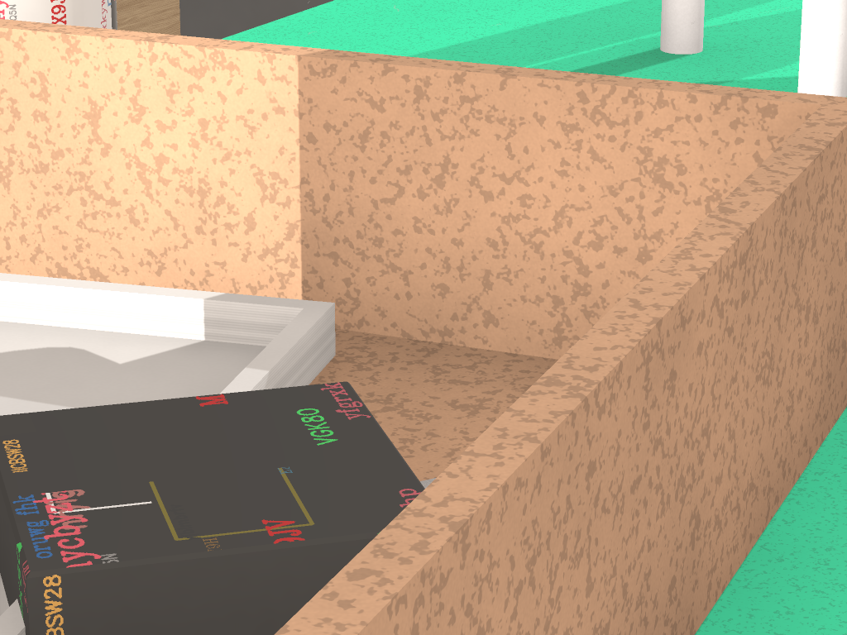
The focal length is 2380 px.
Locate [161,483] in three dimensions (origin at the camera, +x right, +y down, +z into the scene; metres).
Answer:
(-0.050, 0.032, 0.455)

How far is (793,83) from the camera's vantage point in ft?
2.944

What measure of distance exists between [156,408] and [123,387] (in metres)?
0.084

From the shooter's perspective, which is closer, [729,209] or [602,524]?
[602,524]

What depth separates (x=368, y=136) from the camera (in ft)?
1.977

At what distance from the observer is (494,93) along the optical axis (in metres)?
0.586

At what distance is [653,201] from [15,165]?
0.180m

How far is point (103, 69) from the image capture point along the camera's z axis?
62.6 cm

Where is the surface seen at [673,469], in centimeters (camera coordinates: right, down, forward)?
(4.5, 2.8, 43.3)

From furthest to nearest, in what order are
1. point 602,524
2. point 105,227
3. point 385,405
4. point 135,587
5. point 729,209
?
point 105,227, point 385,405, point 729,209, point 135,587, point 602,524

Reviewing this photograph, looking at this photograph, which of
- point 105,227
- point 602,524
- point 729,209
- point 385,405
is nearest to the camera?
point 602,524

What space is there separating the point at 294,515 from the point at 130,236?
0.214 metres

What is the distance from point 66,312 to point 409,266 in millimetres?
89

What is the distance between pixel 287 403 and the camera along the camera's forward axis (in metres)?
0.494

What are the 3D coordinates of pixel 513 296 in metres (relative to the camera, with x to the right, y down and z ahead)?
(0.023, -0.005, 0.601)

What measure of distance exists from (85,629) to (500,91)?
0.694 ft

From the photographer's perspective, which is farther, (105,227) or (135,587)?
(105,227)

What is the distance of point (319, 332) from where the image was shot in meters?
0.589

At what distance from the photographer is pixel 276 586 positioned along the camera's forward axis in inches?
16.96

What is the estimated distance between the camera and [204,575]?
0.426 m

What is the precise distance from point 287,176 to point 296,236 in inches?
0.64

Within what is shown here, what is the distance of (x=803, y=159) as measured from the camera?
51.0cm

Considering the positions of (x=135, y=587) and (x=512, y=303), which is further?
(x=512, y=303)
